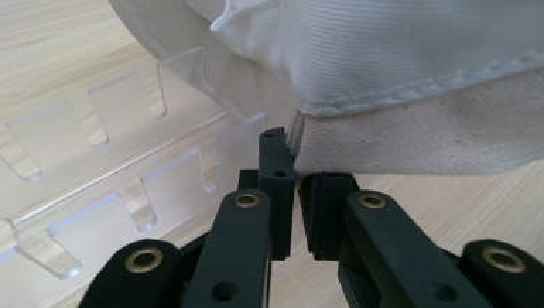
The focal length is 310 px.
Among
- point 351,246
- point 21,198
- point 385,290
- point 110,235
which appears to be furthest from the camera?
point 21,198

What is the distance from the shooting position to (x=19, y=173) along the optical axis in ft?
0.55

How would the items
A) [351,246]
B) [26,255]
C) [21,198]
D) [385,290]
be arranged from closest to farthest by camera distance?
[385,290], [351,246], [26,255], [21,198]

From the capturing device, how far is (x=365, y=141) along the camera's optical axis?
0.08 m

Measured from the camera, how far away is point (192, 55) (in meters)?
0.18

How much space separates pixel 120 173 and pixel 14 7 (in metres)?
0.24

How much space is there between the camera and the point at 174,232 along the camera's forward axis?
0.614 ft

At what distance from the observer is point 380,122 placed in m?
0.08

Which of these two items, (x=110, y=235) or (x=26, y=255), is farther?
(x=110, y=235)

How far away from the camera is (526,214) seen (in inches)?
8.19

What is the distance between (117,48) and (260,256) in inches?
11.35

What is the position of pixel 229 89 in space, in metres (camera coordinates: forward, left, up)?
(0.196, 0.027, 0.041)

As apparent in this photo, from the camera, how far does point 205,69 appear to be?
0.20 m

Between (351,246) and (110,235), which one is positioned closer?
(351,246)

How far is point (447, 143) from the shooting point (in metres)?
0.08

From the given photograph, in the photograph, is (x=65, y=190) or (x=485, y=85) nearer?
(x=485, y=85)

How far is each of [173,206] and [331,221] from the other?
0.345 feet

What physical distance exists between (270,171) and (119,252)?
4.1 cm

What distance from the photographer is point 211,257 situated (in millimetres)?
57

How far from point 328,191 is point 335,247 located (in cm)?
1.7

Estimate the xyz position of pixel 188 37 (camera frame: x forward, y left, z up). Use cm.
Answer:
(18.2, 5.0, 6.9)

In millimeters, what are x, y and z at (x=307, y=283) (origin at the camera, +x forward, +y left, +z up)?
(176, -20, -74)

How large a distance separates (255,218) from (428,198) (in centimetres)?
18.2
